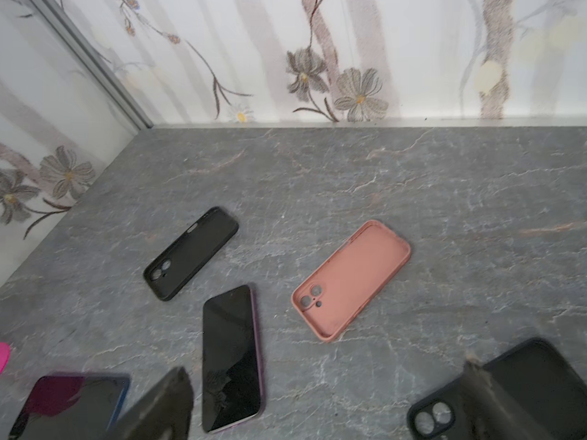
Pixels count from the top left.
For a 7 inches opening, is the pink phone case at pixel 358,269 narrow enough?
Yes.
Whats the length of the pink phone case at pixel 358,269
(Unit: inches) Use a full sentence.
End to end, the pink phone case at pixel 358,269 spans about 6.0 inches.
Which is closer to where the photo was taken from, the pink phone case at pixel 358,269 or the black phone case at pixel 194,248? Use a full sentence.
When the pink phone case at pixel 358,269 and the black phone case at pixel 194,248 are compared by distance to the camera, the closer is the pink phone case.
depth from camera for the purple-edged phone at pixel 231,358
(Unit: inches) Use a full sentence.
Relative to the camera, the purple-edged phone at pixel 231,358 sits at a depth of 14.4 inches.
